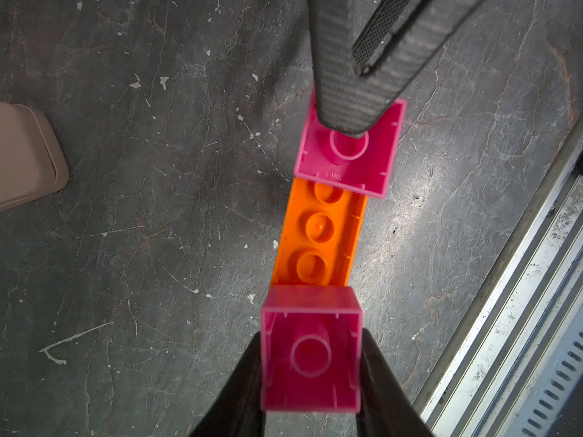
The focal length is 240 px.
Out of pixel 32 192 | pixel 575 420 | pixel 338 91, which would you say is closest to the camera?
pixel 338 91

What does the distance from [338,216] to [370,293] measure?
0.161m

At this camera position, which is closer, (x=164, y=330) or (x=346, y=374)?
(x=346, y=374)

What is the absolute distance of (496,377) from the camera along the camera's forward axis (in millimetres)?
236

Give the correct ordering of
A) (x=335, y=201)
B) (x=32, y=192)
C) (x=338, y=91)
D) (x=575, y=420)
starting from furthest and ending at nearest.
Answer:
(x=575, y=420)
(x=32, y=192)
(x=335, y=201)
(x=338, y=91)

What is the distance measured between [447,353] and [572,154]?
22.0cm

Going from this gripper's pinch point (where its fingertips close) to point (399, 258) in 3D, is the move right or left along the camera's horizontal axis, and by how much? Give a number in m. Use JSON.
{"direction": "right", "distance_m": 0.097}

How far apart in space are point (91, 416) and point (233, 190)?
236mm

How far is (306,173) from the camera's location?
85mm

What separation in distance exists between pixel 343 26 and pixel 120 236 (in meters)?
0.247

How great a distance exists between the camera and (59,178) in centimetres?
21.7

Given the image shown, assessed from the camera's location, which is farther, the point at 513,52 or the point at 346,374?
the point at 513,52

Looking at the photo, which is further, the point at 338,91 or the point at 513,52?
the point at 513,52

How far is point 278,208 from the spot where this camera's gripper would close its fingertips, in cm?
14.3

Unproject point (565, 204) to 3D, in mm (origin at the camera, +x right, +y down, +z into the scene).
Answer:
(271, -13, 220)

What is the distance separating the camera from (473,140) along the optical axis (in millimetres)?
217

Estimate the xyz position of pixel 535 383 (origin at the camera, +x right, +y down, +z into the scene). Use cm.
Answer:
(24.7, 15.6, 23.3)

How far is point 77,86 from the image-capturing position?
8.76 inches

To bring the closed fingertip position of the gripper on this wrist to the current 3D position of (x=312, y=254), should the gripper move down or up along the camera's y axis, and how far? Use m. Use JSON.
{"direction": "up", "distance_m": 0.034}

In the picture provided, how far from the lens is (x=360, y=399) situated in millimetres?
69

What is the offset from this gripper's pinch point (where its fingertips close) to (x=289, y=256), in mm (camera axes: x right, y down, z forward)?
(-8, -33, 1)

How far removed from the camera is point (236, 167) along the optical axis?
0.738 ft

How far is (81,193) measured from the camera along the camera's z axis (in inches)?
9.06

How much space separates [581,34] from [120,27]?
1.395ft

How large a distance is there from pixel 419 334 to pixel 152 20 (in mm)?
363

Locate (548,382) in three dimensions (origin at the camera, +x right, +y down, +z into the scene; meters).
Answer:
(0.261, 0.156, 0.233)

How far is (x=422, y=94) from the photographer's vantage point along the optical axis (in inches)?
8.46
